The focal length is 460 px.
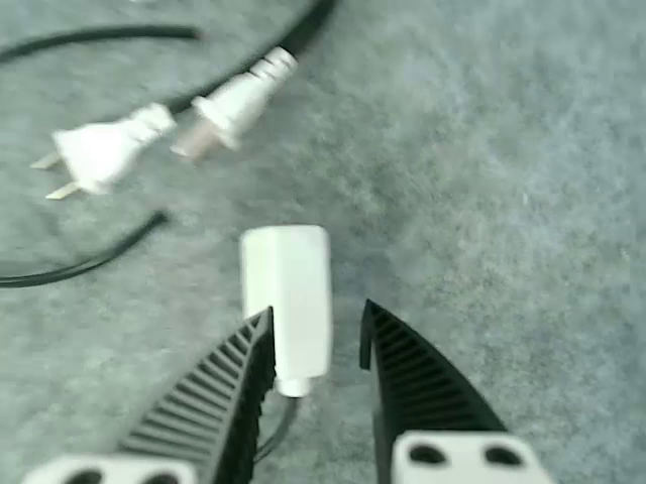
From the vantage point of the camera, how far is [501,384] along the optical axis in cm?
16.5

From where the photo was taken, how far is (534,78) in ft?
0.522

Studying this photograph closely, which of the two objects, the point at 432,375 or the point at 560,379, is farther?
the point at 560,379

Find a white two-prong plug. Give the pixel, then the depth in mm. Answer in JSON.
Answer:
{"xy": [96, 155], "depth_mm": 149}

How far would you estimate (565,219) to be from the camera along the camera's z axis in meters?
0.161

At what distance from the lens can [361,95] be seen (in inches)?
6.32

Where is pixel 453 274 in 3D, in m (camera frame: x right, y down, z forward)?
(0.050, 0.013, 0.164)

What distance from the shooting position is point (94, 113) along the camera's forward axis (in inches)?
6.32

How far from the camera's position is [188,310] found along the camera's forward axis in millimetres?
160

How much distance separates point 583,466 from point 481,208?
102mm

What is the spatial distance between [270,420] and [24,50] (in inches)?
6.16

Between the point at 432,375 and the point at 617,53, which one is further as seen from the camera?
the point at 617,53

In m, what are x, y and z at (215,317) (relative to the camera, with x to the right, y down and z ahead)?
(-0.034, 0.028, 0.160)

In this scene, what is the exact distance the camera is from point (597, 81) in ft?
0.521

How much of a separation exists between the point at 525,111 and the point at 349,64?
0.063 m

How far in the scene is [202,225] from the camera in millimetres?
159

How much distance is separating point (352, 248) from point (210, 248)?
50 millimetres

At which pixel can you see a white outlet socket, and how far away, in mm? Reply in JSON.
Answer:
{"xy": [288, 292], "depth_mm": 148}
